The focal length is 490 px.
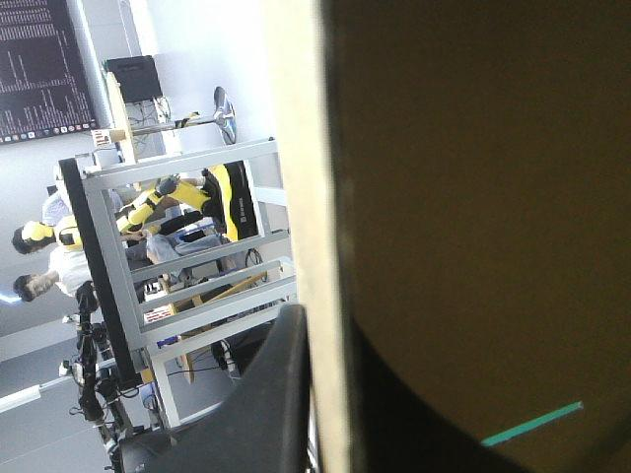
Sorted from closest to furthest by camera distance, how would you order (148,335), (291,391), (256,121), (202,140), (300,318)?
(291,391), (300,318), (148,335), (256,121), (202,140)

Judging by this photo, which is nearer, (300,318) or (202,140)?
(300,318)

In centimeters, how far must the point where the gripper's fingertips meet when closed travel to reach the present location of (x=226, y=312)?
157.3

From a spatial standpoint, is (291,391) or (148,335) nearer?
(291,391)

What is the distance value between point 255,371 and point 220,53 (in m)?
3.055

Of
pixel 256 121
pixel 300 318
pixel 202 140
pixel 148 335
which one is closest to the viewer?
pixel 300 318

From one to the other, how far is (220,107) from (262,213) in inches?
34.47

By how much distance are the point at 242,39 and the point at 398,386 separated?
2.721 meters

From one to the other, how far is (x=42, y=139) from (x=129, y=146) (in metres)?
1.330

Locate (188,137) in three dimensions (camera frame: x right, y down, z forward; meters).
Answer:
(-0.942, -0.571, 3.736)

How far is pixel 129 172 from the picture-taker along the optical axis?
154.0 cm

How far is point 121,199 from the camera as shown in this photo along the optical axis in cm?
300.1

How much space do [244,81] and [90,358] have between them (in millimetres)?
1639

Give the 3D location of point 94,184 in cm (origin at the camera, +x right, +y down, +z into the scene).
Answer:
(-63.3, -7.9, 142.7)

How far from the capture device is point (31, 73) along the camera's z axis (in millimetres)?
4190

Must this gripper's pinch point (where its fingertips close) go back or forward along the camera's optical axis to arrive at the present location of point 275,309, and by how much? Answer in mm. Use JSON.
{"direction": "forward", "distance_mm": 1688}

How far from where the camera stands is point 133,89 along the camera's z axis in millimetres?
4258

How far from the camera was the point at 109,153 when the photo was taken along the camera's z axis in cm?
373.5

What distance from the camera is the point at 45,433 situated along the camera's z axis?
3.270 m

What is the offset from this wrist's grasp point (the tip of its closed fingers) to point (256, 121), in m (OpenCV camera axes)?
(-0.307, -0.533, 2.583)

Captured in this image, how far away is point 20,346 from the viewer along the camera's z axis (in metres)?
4.162

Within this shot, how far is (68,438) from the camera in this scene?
3.218 meters

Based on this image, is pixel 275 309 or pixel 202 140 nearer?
pixel 275 309

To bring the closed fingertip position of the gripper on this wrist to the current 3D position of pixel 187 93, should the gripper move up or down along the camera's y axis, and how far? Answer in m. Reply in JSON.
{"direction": "up", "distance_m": 0.938}

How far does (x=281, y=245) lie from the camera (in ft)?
9.389

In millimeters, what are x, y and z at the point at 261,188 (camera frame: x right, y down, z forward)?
(-269, -125, 2607)

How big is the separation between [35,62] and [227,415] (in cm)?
491.4
